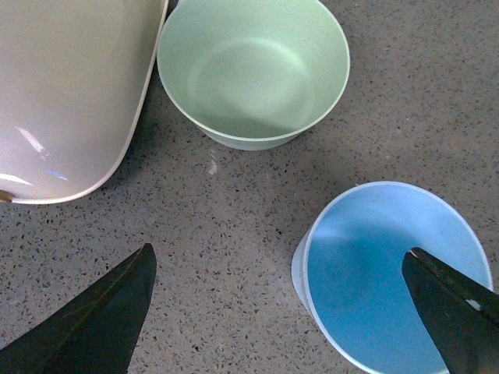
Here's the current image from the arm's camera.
**Question:** How far am I from the mint-green bowl at <255, 70>, measured at the fingertips? Round it.
**Answer:** approximately 18 cm

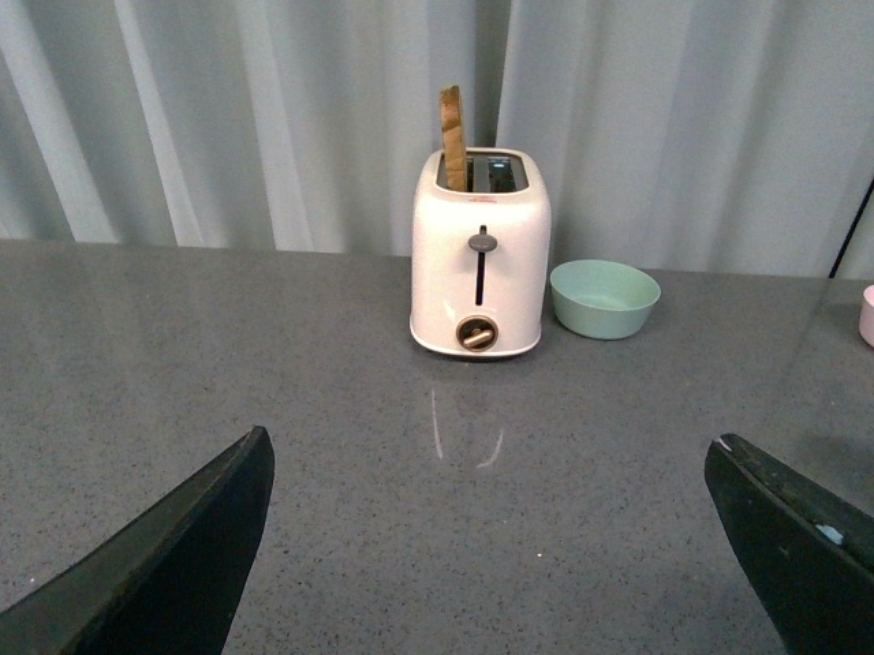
**Question:** How far am I from the toaster at <481, 238>, measured at the fingertips? Round it.
**Answer:** approximately 37 cm

